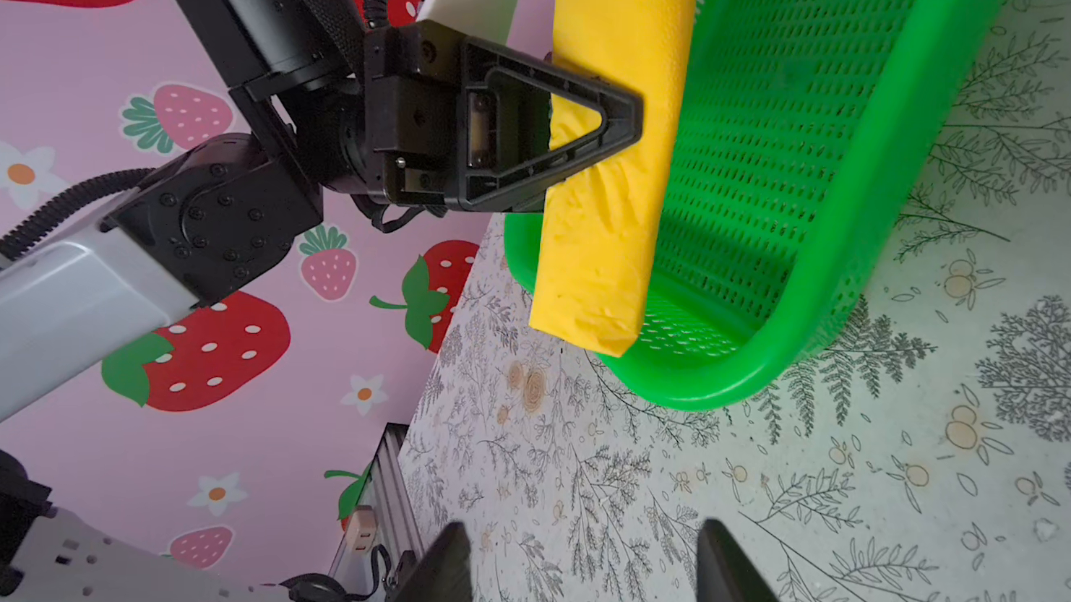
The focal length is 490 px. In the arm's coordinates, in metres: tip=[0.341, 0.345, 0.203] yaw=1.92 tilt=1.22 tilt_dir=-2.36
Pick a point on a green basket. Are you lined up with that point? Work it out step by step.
Green basket: at (910, 114)
Going straight down, the gripper lands at: (926, 569)
Offset right in the picture ~ 0.068 m (measured parallel to the ground, though from here the point appears left of the landing spot)
Offset up in the picture ~ 0.123 m
Picture right, in the arm's axes = (cos(yaw), sin(yaw)) = (cos(1.92), sin(1.92)) = (-0.342, 0.940)
Picture up, in the arm's axes = (-sin(yaw), cos(yaw)) = (-0.940, -0.342)
Move = offset right * picture right + offset up * picture up = 0.068 * (-0.342, 0.940) + 0.123 * (-0.940, -0.342) = (-0.139, 0.022) m
Target = tip + move = (0.341, 0.345) + (-0.139, 0.022) = (0.202, 0.367) m
Length of the move = sqrt((-0.139)**2 + 0.022**2) = 0.141 m
Lined up (within 0.02 m)? 0.141 >= 0.02, so no
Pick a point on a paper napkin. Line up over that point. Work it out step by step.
Paper napkin: at (611, 228)
Going straight down, the gripper lands at: (926, 569)
Offset right in the picture ~ -0.029 m
Offset up in the picture ~ 0.111 m
Picture right, in the arm's axes = (cos(yaw), sin(yaw)) = (cos(1.92), sin(1.92)) = (-0.342, 0.940)
Picture up, in the arm's axes = (-sin(yaw), cos(yaw)) = (-0.940, -0.342)
Move = offset right * picture right + offset up * picture up = -0.029 * (-0.342, 0.940) + 0.111 * (-0.940, -0.342) = (-0.094, -0.065) m
Target = tip + move = (0.341, 0.345) + (-0.094, -0.065) = (0.247, 0.280) m
Length of the move = sqrt((-0.094)**2 + (-0.065)**2) = 0.114 m
Lined up to begin with (within 0.02 m)? 0.114 >= 0.02, so no
